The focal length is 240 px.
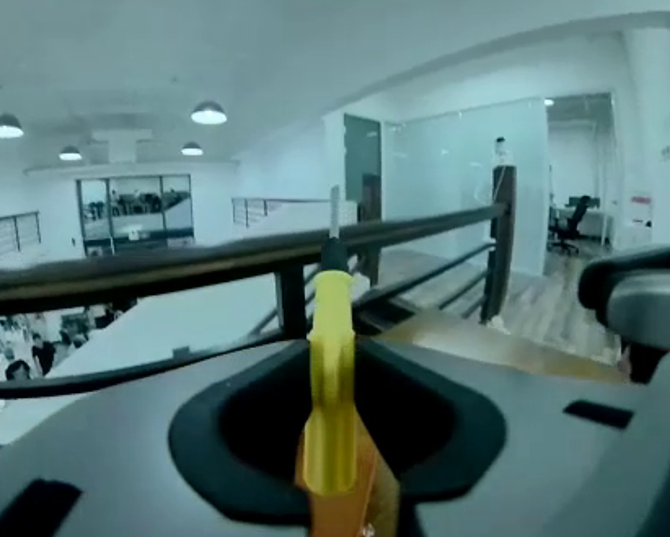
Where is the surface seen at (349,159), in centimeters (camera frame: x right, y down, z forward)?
(23.7, -170.9, 358.6)

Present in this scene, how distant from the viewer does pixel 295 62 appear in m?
2.541

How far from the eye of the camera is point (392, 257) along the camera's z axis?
432.5cm

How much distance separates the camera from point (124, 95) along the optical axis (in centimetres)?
291.8

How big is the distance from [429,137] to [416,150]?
32.6 cm

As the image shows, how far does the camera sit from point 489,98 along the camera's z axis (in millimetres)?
2584

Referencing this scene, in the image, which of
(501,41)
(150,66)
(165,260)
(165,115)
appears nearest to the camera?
(165,260)

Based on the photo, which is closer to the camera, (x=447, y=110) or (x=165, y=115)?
(x=447, y=110)

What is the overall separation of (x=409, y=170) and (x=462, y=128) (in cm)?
115.8

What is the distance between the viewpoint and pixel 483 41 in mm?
1064

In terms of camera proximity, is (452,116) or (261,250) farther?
(452,116)

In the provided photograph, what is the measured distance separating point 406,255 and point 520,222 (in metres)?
1.996

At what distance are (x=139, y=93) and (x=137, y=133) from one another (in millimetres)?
1031

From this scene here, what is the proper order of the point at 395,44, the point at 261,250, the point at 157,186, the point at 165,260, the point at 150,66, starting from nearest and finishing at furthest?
the point at 165,260, the point at 261,250, the point at 395,44, the point at 150,66, the point at 157,186

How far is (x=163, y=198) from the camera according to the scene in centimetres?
557.7

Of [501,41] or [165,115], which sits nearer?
[501,41]

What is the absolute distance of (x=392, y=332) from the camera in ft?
2.122

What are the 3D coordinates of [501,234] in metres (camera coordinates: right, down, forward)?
(1.047, -0.183, 1.371)

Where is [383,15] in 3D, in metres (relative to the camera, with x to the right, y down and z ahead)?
(0.463, -2.217, 1.464)

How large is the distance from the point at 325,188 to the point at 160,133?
15.074ft

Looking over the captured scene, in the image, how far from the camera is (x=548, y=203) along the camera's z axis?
248.7 centimetres

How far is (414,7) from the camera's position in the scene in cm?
125.2

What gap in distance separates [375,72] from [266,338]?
7.704 ft
